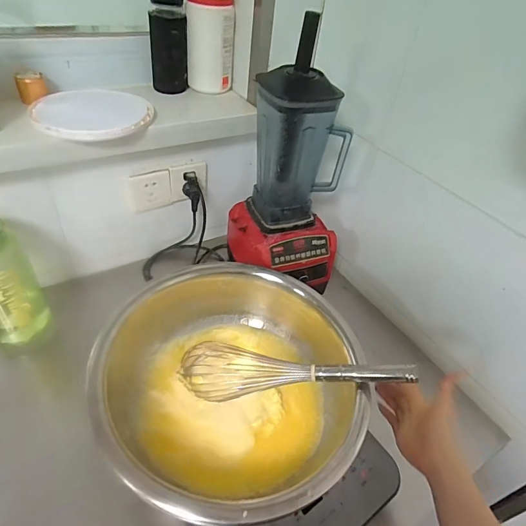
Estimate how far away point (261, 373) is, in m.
0.539
